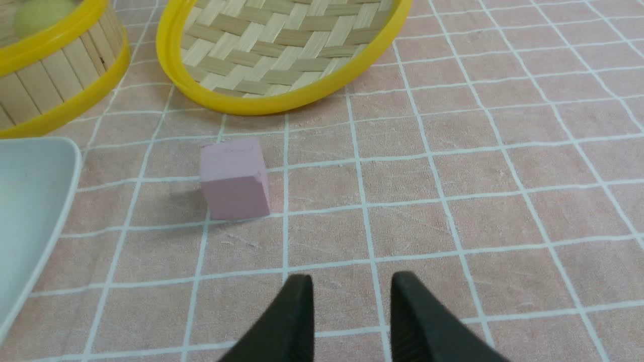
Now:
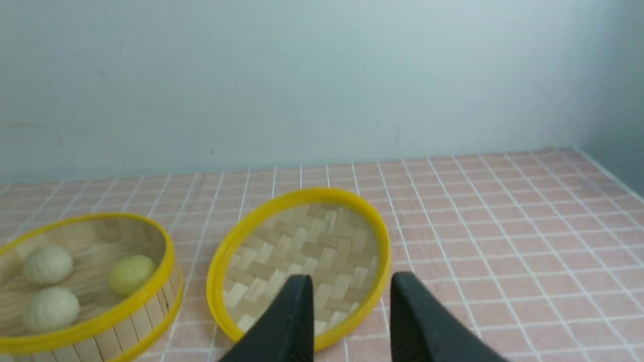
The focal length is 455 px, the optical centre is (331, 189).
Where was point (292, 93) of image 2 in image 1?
out of view
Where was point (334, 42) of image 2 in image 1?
out of view
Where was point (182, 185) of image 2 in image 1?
out of view
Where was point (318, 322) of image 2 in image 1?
[310, 74]
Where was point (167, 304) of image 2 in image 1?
[102, 60]
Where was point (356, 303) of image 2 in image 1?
[361, 45]
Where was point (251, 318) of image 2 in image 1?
[218, 77]
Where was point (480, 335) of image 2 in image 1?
[533, 87]
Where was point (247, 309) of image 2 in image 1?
[213, 67]
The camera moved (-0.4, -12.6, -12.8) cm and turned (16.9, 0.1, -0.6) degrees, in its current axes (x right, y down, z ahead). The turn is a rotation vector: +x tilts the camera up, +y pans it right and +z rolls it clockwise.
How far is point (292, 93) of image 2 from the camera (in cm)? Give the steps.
Same point in image 1: out of view, so can't triangulate
Depth by eye ~ 75.5 cm
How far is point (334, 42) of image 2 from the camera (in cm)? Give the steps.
Same point in image 1: out of view, so can't triangulate
Depth by eye ~ 71.4 cm
